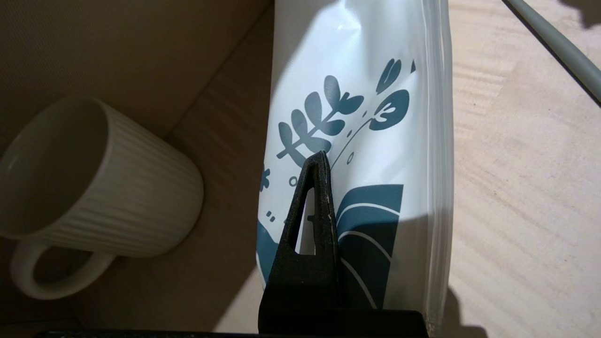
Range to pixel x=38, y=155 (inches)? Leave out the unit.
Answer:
7.7
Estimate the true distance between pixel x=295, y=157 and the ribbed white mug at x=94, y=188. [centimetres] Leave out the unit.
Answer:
10.5
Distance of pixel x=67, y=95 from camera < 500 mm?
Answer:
yes
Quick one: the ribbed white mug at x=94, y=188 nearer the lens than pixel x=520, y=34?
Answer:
yes
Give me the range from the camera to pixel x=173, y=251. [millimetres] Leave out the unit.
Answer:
237
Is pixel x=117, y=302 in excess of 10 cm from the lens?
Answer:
yes
